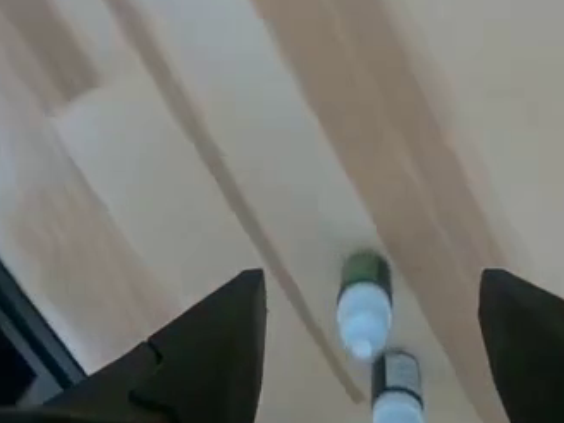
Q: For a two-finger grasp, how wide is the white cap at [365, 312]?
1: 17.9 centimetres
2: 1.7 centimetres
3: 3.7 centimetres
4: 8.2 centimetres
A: 2
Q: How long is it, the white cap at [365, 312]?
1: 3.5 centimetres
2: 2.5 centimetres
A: 2
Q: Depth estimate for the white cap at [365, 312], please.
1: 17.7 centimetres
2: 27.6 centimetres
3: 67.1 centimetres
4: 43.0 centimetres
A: 1
